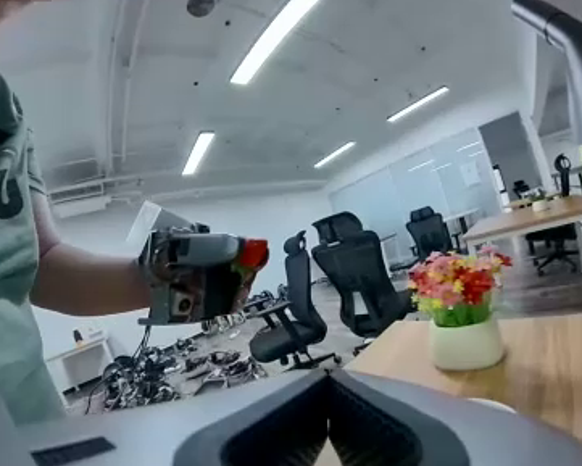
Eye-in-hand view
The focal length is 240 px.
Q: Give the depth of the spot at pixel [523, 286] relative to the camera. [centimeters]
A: 168.7 centimeters
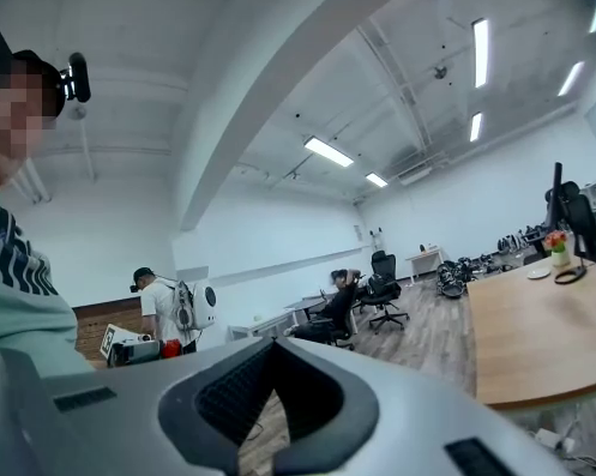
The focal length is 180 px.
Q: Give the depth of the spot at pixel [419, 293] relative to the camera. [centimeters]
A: 359.3 centimeters
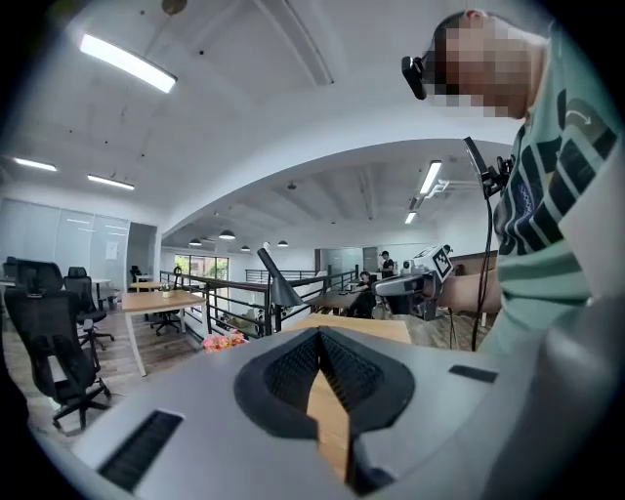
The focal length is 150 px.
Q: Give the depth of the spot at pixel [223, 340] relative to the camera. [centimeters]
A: 42.6 centimeters
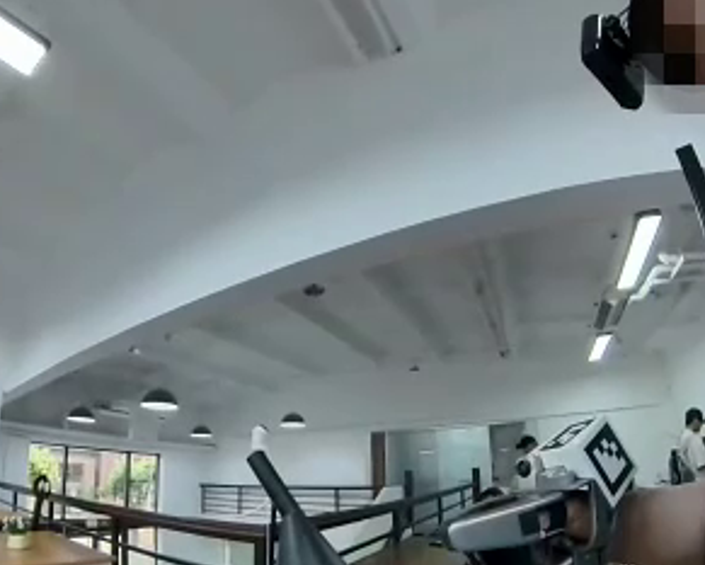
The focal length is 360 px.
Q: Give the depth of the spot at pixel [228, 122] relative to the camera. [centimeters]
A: 269.0 centimeters
